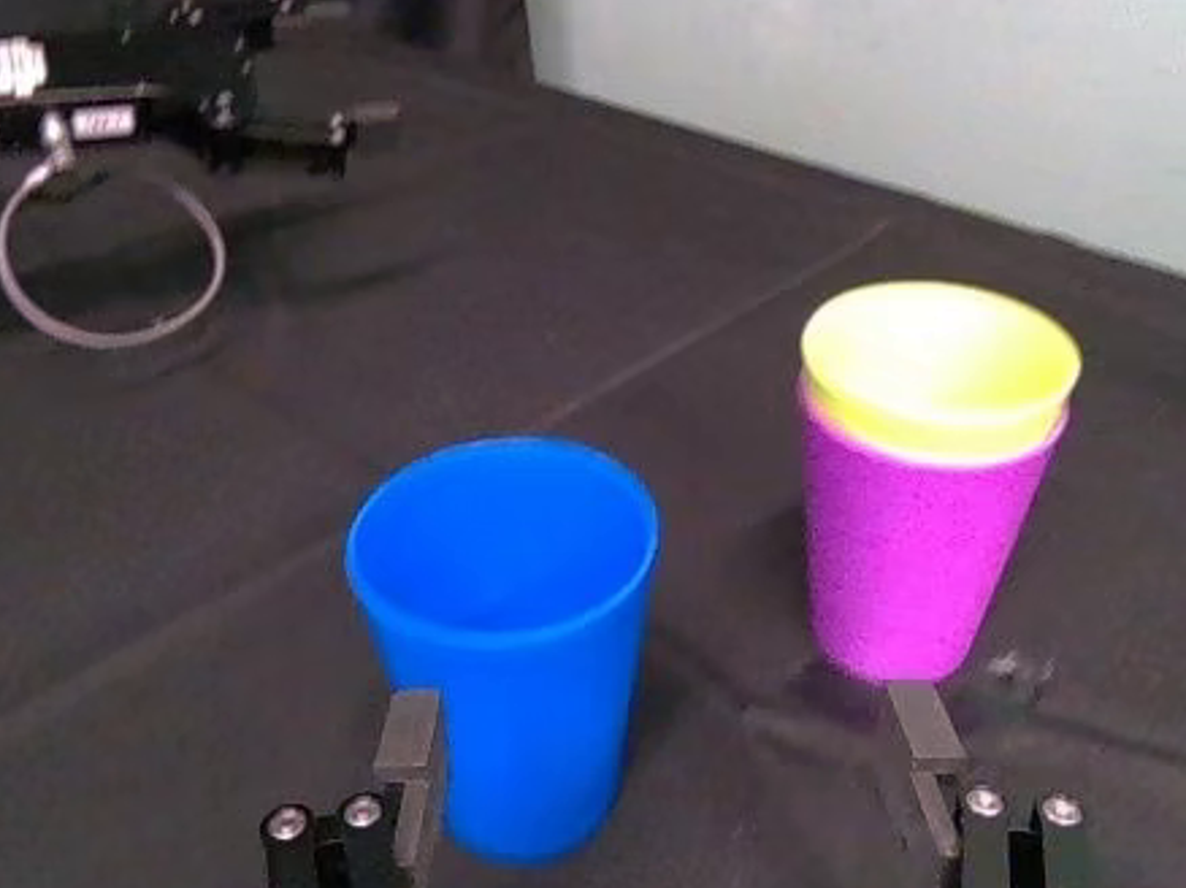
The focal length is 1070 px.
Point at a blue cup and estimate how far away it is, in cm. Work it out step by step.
Position in the image: (504, 559)
Endpoints: (454, 836), (520, 439)
Apparent size = sqrt((520 - 454)**2 + (836 - 439)**2) = 402 px
True size ~ 9.3 cm
Depth = focal length * true size / apparent size = 1070 * 9.3 / 402 = 24.8 cm
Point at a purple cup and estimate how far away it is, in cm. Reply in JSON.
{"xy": [913, 537], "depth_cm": 25.1}
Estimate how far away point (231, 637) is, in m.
0.31
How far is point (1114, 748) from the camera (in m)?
0.27
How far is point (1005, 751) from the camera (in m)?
0.27
